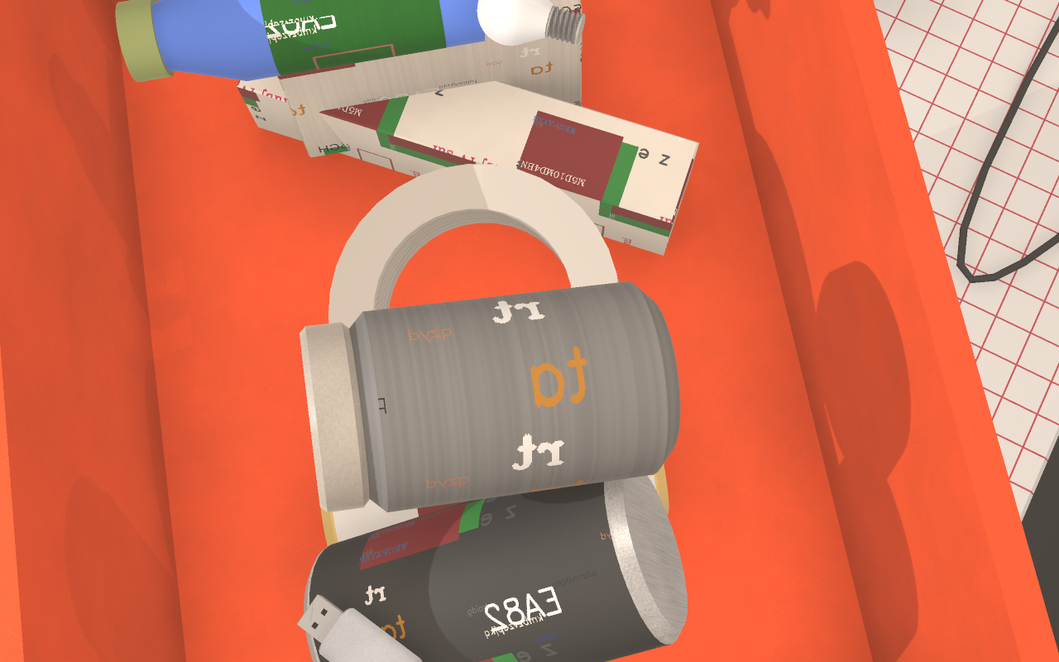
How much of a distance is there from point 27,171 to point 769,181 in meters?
0.299

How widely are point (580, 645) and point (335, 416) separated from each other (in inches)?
4.60

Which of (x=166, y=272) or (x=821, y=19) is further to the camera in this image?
(x=166, y=272)

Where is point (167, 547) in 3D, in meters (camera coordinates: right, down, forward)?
(-0.150, 0.090, 0.523)

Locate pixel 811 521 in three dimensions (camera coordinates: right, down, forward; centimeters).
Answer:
(11.9, 8.1, 53.1)

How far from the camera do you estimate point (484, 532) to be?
42.0 cm

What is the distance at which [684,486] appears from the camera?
536 millimetres

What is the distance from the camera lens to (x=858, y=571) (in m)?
0.513

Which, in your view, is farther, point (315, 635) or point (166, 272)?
point (166, 272)

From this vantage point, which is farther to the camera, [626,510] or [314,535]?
[314,535]

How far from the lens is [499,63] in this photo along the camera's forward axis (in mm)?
527

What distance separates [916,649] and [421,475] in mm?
203

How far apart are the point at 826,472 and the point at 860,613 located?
0.060 metres

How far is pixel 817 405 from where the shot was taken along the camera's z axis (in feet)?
1.745

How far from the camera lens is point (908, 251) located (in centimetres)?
38.7

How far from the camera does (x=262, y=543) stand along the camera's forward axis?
0.532 meters

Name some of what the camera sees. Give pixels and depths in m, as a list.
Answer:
- bulb [528, 21]: 0.452 m
- bottle [283, 34]: 0.461 m

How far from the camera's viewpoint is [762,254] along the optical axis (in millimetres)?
562
